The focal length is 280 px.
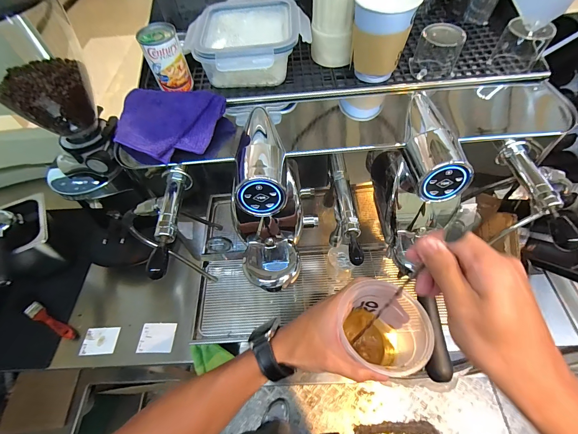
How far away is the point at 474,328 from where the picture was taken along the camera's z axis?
0.678 ft

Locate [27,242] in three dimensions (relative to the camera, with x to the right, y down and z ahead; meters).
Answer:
(-0.630, 0.062, 0.686)

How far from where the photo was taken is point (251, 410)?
129.8cm

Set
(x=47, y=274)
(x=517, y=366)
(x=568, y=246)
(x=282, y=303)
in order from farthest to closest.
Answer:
(x=47, y=274) > (x=282, y=303) > (x=568, y=246) > (x=517, y=366)

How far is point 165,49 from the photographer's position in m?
0.382

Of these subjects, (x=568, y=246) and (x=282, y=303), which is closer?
(x=568, y=246)

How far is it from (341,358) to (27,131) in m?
1.481

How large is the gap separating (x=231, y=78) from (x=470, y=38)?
1.356 ft

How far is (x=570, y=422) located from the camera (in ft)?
0.621

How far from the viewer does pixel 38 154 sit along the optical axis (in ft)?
4.008

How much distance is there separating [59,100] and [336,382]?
1.425m

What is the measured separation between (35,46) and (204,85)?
0.494 metres

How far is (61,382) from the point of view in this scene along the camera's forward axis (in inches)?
36.40

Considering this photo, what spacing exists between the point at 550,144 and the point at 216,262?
0.646 metres

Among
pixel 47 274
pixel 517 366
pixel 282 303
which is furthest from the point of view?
pixel 47 274

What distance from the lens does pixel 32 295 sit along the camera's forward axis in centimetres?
72.5

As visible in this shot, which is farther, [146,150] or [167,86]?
[167,86]

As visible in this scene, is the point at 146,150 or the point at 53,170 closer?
the point at 146,150

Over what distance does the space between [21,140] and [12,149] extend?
4.7 cm

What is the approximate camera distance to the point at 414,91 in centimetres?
42.5

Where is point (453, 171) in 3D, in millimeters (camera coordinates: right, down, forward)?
(209, -57, 360)

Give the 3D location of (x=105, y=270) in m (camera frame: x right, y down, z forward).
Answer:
(-0.582, 0.169, 0.901)

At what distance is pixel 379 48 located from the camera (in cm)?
40.1
